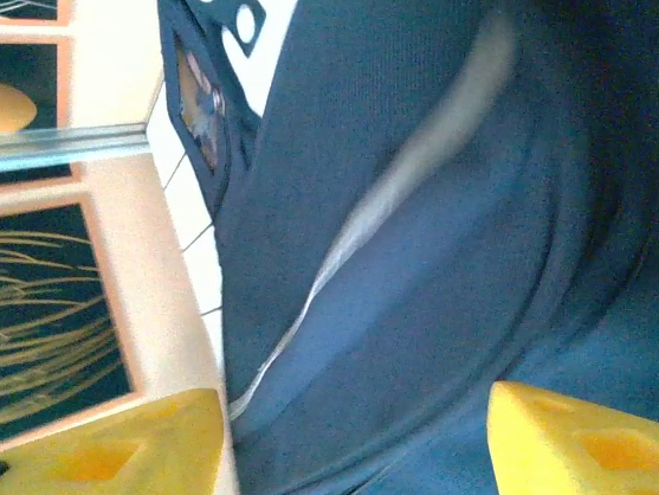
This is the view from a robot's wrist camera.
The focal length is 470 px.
Q1. Seen from the camera, which is farther off, the spot at [123, 380] or the spot at [562, 413]?
A1. spot at [123, 380]

Q2. Which is closer to where the photo was taken from, the spot at [260, 487] or the spot at [84, 115]?
A2. spot at [260, 487]

Q3. Is the spot at [59, 33] or is the spot at [49, 98] the farther one from the camera?
A3. spot at [49, 98]

